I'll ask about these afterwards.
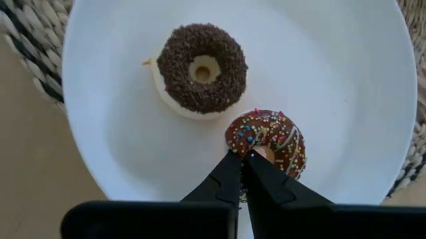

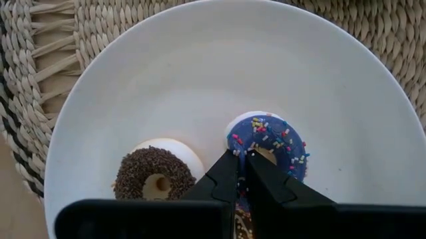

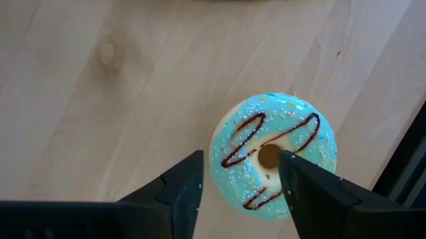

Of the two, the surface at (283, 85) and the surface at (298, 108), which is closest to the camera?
surface at (298, 108)
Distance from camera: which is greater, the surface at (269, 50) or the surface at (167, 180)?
surface at (269, 50)
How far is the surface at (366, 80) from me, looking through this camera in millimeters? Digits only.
158
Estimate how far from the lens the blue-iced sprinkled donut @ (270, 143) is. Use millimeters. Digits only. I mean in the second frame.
105
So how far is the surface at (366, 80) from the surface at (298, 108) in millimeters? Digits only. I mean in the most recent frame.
70
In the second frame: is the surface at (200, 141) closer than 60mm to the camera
nope
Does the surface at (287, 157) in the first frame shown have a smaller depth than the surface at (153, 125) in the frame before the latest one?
yep
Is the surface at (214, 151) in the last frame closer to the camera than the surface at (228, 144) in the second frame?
nope
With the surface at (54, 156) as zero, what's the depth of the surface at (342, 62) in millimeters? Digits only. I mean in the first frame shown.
33
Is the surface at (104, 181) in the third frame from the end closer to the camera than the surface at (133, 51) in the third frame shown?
yep
